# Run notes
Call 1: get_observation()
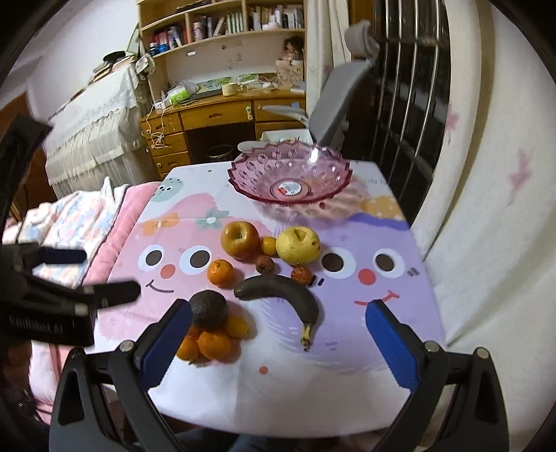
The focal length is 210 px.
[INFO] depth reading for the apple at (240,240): 0.343 metres
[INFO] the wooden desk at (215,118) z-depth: 1.137 metres
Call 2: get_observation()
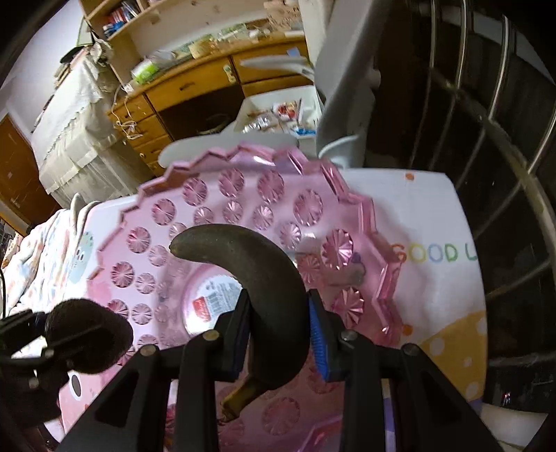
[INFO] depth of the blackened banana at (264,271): 0.112 metres
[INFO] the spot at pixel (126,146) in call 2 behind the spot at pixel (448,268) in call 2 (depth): 0.880 metres
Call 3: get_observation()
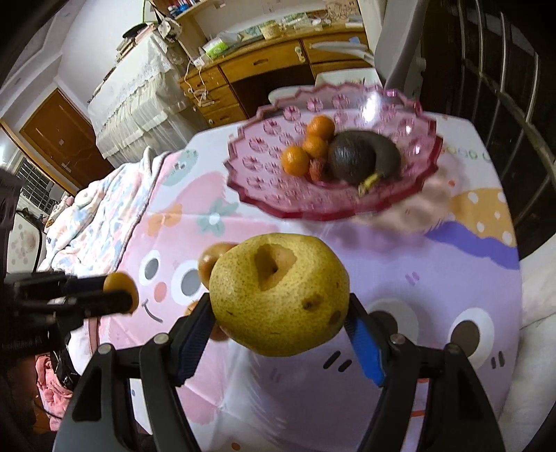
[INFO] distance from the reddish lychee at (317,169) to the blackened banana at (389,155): 0.090 metres
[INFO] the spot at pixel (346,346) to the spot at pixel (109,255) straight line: 0.857 metres
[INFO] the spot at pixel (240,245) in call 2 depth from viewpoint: 0.124 metres
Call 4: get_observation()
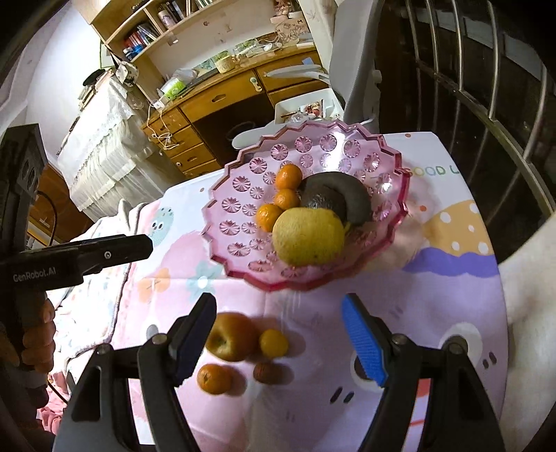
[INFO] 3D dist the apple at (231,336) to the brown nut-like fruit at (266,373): 0.057 metres
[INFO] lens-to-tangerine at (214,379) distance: 0.204 metres
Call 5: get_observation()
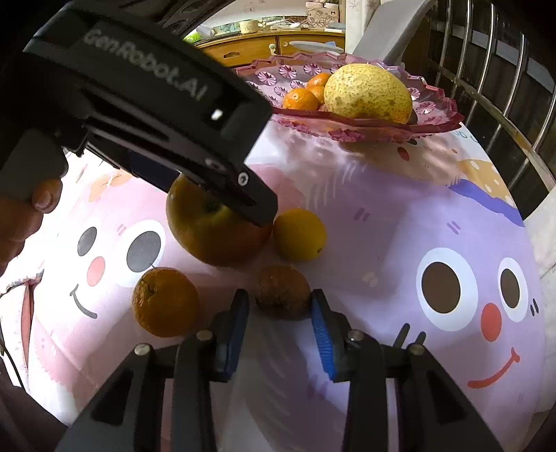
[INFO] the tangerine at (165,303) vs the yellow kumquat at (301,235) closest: the tangerine
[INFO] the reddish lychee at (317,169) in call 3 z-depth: 0.249 metres
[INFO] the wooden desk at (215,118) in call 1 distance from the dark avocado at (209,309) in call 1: 1.261 metres
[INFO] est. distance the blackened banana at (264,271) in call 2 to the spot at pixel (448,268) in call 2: 0.177 metres
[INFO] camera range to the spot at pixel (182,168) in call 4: 1.358 metres
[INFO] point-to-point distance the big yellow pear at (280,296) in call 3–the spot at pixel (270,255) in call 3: 0.023 metres
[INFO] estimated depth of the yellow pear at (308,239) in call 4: 0.184 metres
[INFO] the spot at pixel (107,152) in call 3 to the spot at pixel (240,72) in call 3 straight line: 1.839 metres
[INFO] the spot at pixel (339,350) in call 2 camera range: 0.073 metres
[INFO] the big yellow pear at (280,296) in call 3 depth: 0.083 metres
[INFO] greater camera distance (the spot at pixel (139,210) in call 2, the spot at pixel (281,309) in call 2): the spot at pixel (139,210) in call 2
